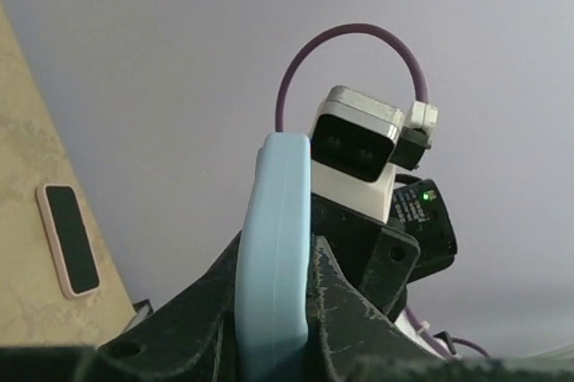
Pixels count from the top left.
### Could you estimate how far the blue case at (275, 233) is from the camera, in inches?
4 in

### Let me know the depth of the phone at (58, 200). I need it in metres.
0.70 m

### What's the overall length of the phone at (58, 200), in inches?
6 in

